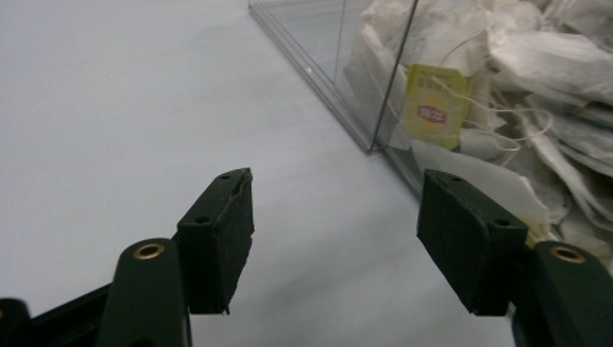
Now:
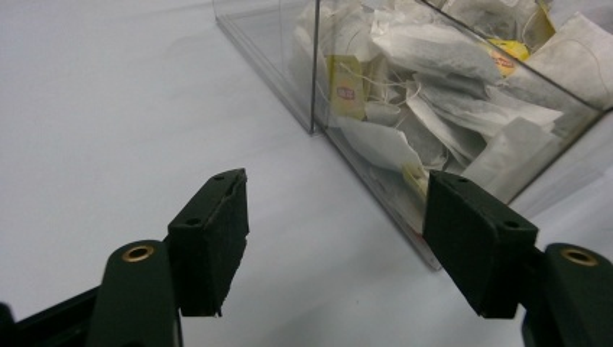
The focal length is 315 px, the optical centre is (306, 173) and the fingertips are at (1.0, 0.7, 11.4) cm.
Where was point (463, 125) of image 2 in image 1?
[602, 172]
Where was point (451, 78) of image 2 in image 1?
[592, 109]
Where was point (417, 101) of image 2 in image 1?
[542, 137]
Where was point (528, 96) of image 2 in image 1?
out of view
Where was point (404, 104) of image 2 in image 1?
[525, 140]
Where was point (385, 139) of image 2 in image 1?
[493, 181]
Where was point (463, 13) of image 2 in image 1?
[579, 19]
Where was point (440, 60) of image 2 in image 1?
[585, 84]
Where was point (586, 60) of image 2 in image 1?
out of view
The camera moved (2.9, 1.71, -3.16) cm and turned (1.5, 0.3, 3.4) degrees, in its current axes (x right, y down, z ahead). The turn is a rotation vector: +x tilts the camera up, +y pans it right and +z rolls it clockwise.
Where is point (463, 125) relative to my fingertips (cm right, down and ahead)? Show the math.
Same point in image 1: (602, 172)
Lens distortion: small
With the camera's turn undone = (602, 172) rotated by (-1.5, -0.3, -3.4) degrees = (598, 163)
Disparity in x = 598 - 463 = 135 px
Pixels from centre = 598 - 306 = 292 px
Depth = (focal length * move right - pixels from centre * move ahead) / disparity = (315 * 2.9 - 292 * (-3.16)) / 135 = (913.5 - (-922.72)) / 135 = 1836.22 / 135 = 13.6 cm
Right of the camera = (x - centre x) * depth / focal length = (463 - 306) * 13.6 / 315 = 6.8 cm
Down from the camera = (y - centre y) * depth / focal length = (125 - 173) * 13.6 / 315 = -2.1 cm
Offset = (right, down, depth) - fingertips = (6.8, -2.1, 13.6) - (1.0, 0.7, 11.4) = (5.8, -2.8, 2.2) cm
Between the fingers? no
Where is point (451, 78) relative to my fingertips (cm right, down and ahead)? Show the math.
Same point in image 1: (592, 109)
Lens distortion: small
With the camera's turn undone = (592, 109) rotated by (-1.5, -0.3, -3.4) degrees = (583, 101)
Disparity in x = 583 - 451 = 132 px
Pixels from centre = 583 - 306 = 277 px
Depth = (focal length * move right - pixels from centre * move ahead) / disparity = (315 * 2.9 - 277 * (-3.16)) / 132 = (913.5 - (-875.32)) / 132 = 1788.82 / 132 = 13.6 cm
Right of the camera = (x - centre x) * depth / focal length = (451 - 306) * 13.6 / 315 = 6.3 cm
Down from the camera = (y - centre y) * depth / focal length = (78 - 173) * 13.6 / 315 = -4.1 cm
Offset = (right, down, depth) - fingertips = (6.3, -4.1, 13.6) - (1.0, 0.7, 11.4) = (5.3, -4.8, 2.2) cm
Between the fingers? no
